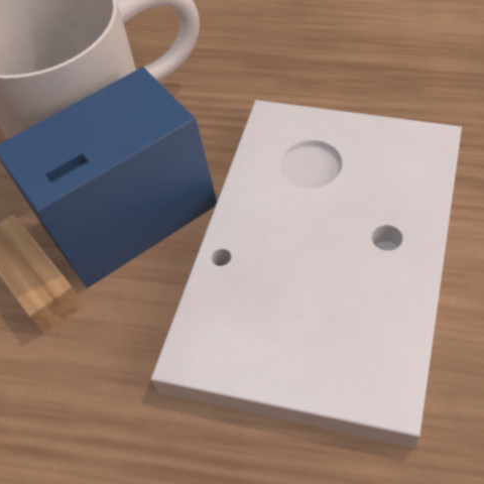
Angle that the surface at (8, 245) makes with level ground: 0 deg
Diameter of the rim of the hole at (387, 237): 0.5in
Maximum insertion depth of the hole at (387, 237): 0.5in
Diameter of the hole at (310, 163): 1.2in
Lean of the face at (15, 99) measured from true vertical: 2 deg
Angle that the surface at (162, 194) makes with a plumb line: 0 deg
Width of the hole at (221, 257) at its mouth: 0.4in
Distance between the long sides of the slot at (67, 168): 0.2in
